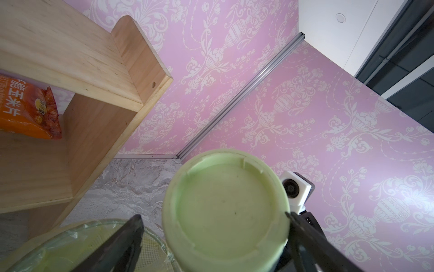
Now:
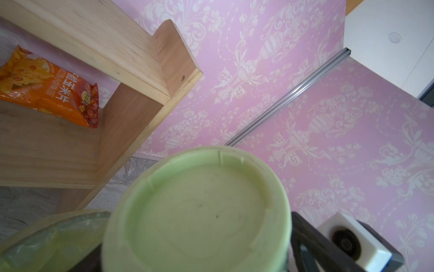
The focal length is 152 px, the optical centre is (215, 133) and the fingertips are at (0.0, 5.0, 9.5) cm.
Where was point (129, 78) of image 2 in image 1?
[99, 93]
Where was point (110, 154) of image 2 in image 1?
[85, 164]
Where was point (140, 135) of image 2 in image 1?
[116, 143]
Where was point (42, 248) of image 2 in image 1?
[34, 269]
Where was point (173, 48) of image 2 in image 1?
[137, 50]
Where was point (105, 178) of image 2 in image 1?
[83, 189]
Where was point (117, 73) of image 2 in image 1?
[85, 90]
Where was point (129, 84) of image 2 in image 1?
[99, 98]
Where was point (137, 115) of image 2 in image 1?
[108, 122]
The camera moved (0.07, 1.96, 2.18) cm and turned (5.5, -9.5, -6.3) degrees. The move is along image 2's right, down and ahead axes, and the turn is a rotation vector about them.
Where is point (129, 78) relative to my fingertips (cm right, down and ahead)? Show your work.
Same point in image 1: (99, 93)
Lens distortion: small, but non-square pixels can throw off triangulation
Depth by eye ≈ 16.5 cm
Right of the camera ≈ -9.3 cm
Down from the camera ≈ -5.6 cm
From the fingertips = (right, down, depth) - fingertips = (-9.3, -5.6, 16.5) - (0.0, 5.0, 9.5) = (-9.3, -10.6, 7.0) cm
Between the fingers? no
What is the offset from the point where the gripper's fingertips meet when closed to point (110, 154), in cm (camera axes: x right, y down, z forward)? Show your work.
Same point in image 1: (85, 164)
Lens distortion: small
Without the rotation = (85, 164) rotated by (-5.5, 9.5, 6.3) degrees = (119, 163)
Parallax in x = 119 - 110 = 9 px, too small to triangulate
Depth by eye ≈ 26.9 cm
Right of the camera ≈ -18.5 cm
Down from the camera ≈ 3.4 cm
From the fingertips = (right, down, depth) - fingertips = (-18.5, 3.4, 26.9) - (0.0, 5.0, 9.5) = (-18.5, -1.6, 17.4) cm
Between the fingers? no
